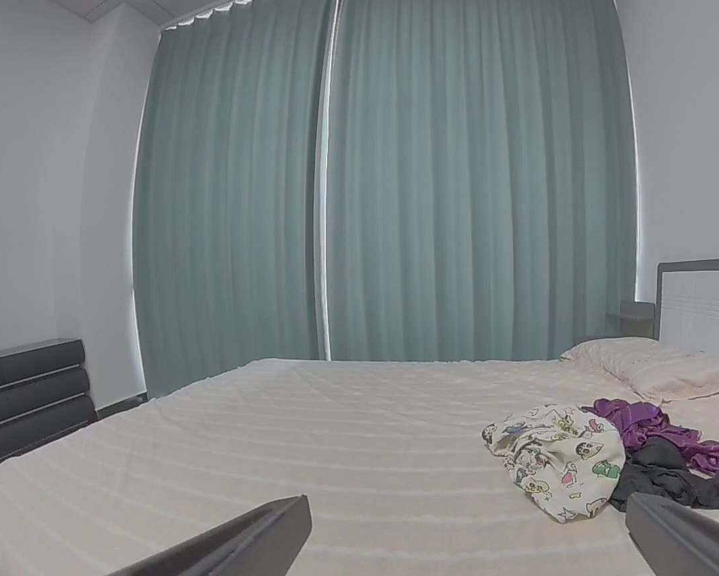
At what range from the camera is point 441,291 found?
1.859m

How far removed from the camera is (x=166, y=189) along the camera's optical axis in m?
2.435

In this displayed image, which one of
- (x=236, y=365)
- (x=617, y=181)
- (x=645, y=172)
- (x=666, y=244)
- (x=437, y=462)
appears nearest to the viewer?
(x=437, y=462)

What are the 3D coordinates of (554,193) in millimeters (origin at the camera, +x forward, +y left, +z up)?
(1670, -1025, 549)

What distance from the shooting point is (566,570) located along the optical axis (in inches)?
11.38

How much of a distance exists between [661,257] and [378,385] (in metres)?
1.457

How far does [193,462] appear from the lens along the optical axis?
28.06 inches

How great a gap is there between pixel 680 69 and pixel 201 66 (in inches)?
115.98

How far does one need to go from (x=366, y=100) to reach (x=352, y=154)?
1.122ft

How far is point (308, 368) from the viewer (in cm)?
157.6

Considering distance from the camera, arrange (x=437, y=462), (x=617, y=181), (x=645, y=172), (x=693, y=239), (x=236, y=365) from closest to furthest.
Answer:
(x=437, y=462) < (x=693, y=239) < (x=645, y=172) < (x=617, y=181) < (x=236, y=365)

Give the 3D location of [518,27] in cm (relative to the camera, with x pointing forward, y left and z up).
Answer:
(169.9, -82.9, 161.6)

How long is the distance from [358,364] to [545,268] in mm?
1108

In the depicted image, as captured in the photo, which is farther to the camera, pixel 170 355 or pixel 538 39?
pixel 170 355

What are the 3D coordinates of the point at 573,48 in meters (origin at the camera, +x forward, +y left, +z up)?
(1.595, -1.145, 1.492)

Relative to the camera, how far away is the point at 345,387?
1232 mm

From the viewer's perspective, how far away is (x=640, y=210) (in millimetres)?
1470

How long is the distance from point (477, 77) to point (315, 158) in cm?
104.0

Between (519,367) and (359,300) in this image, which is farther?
(359,300)

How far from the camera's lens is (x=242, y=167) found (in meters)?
2.235

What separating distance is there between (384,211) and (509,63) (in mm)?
1144

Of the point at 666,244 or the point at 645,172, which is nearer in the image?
the point at 666,244

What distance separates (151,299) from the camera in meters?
2.505
